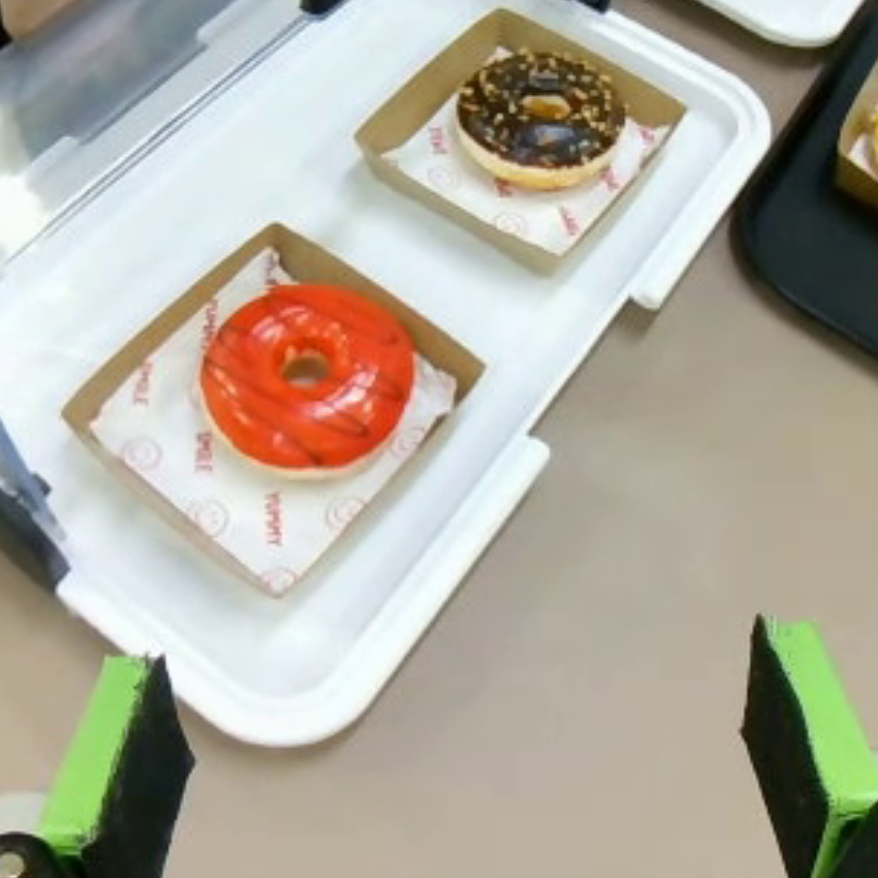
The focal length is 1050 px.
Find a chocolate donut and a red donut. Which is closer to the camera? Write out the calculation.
Chocolate donut: at (536, 114), depth ~ 56.3 cm
Red donut: at (309, 373), depth ~ 46.7 cm
Compare the depths: 46.7 < 56.3
Answer: red donut
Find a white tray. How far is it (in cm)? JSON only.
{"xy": [292, 667], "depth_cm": 41.8}
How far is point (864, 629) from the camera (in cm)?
45.1
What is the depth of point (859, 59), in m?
0.657
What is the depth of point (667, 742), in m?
0.422
